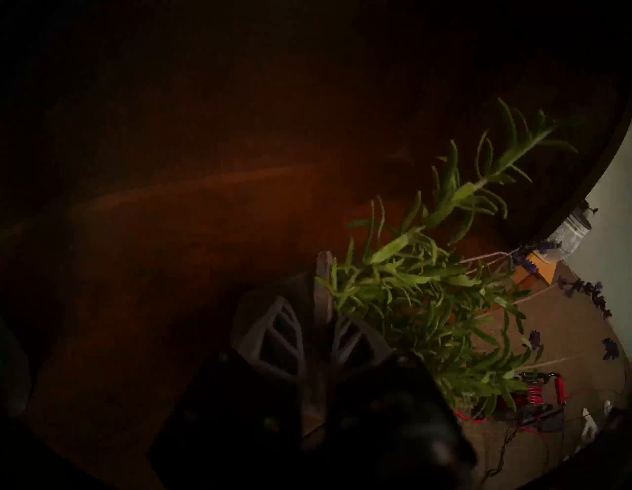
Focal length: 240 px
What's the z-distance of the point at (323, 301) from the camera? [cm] 11.3 cm.
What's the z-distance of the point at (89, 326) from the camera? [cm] 14.7 cm.
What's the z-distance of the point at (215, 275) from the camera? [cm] 20.7 cm.
